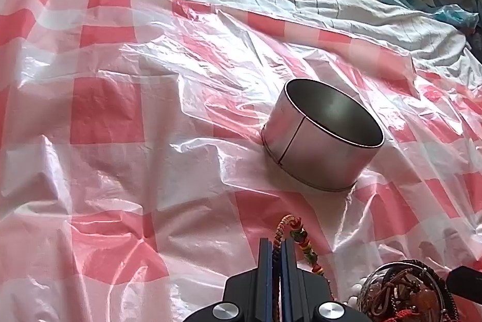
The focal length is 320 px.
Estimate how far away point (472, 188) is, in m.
0.36
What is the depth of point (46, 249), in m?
0.13
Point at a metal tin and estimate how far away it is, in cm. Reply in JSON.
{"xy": [322, 138], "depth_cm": 23.1}
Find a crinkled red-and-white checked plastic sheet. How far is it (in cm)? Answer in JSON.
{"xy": [68, 175], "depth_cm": 17.6}
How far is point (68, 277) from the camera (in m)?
0.13
